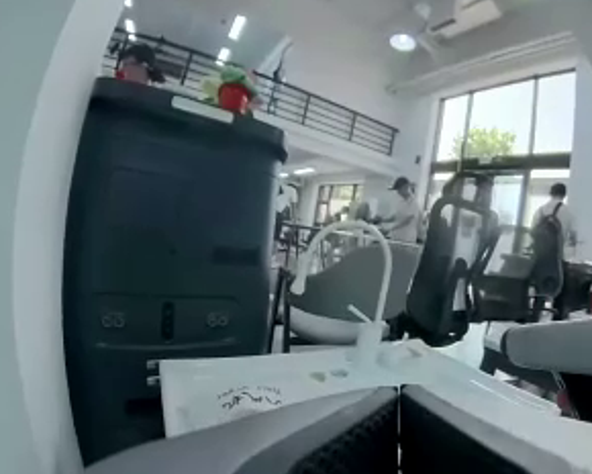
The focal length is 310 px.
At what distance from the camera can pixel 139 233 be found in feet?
2.217

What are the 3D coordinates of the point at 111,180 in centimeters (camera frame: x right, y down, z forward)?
(-39.1, -11.2, 64.2)

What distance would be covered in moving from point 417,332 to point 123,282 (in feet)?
3.911

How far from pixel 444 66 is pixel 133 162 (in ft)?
22.160

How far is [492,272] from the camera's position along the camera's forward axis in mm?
1539

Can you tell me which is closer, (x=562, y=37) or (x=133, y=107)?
(x=133, y=107)

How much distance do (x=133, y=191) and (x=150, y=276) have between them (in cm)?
18.4

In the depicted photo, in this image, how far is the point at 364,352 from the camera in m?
0.709

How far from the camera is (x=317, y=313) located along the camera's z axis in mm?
1024

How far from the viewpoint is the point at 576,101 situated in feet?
10.655

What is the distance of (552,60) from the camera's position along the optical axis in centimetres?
363.1

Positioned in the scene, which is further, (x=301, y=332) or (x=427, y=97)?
(x=427, y=97)

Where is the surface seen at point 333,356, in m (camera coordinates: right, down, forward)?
(0.084, 0.300, 0.751)

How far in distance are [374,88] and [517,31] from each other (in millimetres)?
3589

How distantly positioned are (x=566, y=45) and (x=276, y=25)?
5.372 m

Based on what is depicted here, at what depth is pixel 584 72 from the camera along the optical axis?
3.057 m

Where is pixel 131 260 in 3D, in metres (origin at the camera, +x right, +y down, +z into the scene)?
(-0.355, 0.050, 0.674)

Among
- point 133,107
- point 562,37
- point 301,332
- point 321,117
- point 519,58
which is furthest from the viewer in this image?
point 321,117

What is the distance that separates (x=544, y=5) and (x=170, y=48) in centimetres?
665.9

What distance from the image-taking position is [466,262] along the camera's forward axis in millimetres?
1337

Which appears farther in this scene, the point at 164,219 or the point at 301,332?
the point at 301,332

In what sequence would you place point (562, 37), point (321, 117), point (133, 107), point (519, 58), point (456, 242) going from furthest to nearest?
point (321, 117) → point (519, 58) → point (562, 37) → point (456, 242) → point (133, 107)

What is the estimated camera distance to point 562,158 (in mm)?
3685
